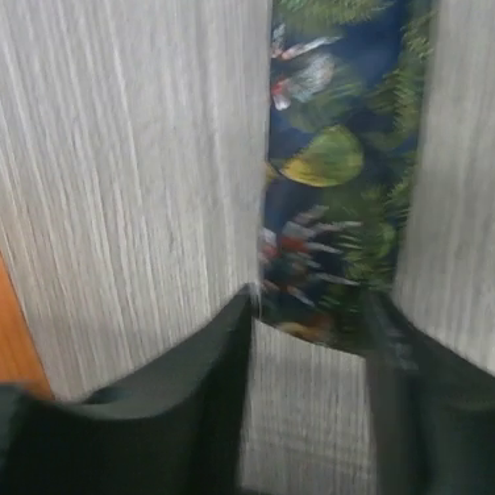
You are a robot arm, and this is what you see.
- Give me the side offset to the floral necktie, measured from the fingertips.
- 0.008 meters to the right
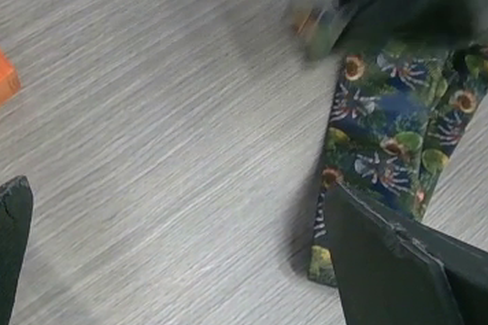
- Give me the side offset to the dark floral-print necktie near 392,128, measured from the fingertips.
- 0.146 meters to the right
